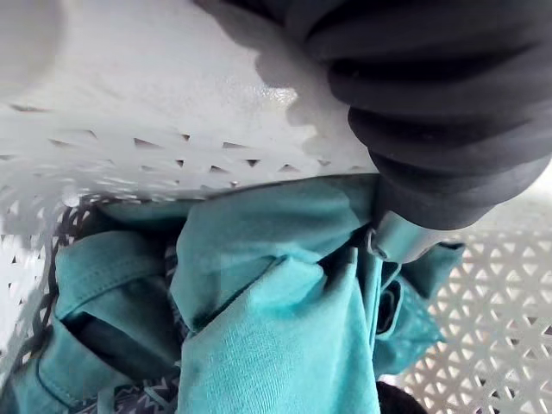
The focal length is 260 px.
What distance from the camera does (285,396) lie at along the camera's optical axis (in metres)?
0.084

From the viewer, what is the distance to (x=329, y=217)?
0.090 m

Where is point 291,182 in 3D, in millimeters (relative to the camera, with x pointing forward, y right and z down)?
(94, 3, -12)

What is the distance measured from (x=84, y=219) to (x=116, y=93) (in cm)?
12.2

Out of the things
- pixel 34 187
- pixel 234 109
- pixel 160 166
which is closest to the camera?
pixel 234 109

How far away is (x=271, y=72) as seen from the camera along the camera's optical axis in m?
0.062

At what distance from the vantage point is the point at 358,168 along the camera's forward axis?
86mm

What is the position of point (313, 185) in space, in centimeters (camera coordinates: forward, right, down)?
(8.8, 1.0, -1.0)

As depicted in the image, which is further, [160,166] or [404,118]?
[160,166]

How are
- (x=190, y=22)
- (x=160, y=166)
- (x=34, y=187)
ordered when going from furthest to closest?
(x=34, y=187) > (x=160, y=166) > (x=190, y=22)

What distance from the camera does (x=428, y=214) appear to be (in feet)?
0.259

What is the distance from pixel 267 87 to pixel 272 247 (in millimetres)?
51

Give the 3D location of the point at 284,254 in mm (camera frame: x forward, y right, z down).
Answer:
(93, 0, 14)

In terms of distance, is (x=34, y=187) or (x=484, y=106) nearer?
(x=484, y=106)

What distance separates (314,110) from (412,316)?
14.4 cm

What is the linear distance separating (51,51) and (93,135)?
35 millimetres

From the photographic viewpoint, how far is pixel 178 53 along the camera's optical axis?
5.4 cm

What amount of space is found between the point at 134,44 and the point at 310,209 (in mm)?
63

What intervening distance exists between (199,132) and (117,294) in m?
0.119

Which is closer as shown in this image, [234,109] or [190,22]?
[190,22]

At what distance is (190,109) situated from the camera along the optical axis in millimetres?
70

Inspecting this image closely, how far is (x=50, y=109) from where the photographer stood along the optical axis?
7.6 cm

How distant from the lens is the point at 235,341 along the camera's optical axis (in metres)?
0.083
